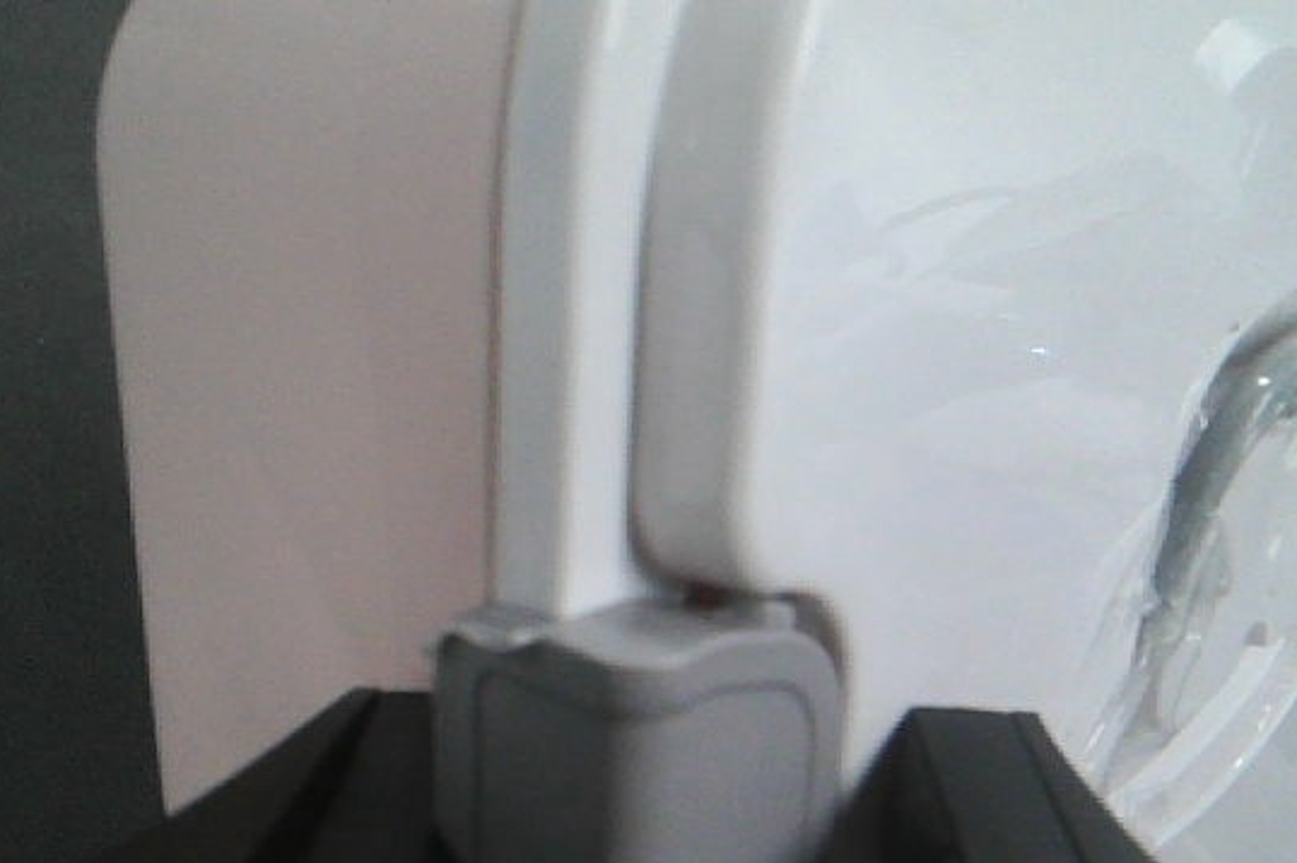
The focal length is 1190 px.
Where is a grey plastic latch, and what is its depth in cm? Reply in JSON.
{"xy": [637, 782], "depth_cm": 8.2}
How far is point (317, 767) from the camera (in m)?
0.09
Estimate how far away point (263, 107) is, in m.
0.10
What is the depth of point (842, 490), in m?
0.10
